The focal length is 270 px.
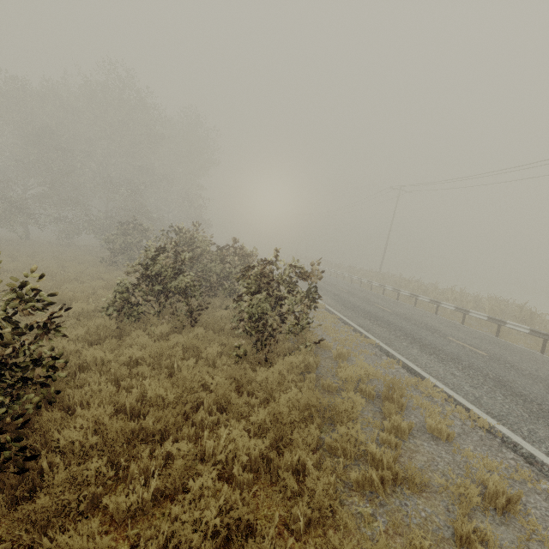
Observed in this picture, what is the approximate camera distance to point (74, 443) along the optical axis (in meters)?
4.00

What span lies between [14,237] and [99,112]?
662 inches

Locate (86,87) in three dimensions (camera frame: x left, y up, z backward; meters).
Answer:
(17.23, 17.08, -25.12)

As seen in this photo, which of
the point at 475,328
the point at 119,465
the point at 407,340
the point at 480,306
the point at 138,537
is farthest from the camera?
the point at 480,306

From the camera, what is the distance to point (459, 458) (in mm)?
4668

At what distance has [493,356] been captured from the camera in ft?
31.7

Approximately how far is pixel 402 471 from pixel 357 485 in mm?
745

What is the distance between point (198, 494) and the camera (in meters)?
3.62

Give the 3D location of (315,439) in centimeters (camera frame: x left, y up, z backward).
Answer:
(-68, -276, -458)

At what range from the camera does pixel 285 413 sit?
4523 millimetres

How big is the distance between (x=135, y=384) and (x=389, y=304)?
1582 centimetres

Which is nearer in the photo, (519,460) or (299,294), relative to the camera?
(519,460)

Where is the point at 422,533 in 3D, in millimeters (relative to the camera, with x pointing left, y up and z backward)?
(-1660, -2912, -3080)

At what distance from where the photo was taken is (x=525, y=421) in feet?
18.8

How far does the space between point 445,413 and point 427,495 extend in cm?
273

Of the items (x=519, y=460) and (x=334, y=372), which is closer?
(x=519, y=460)

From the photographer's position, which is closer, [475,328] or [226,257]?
[226,257]

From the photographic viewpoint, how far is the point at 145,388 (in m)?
4.93

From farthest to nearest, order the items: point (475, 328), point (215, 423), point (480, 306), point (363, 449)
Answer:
point (480, 306), point (475, 328), point (215, 423), point (363, 449)

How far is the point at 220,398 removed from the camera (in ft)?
17.2

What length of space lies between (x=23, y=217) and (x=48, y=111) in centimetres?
994

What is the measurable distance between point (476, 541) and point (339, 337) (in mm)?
7381
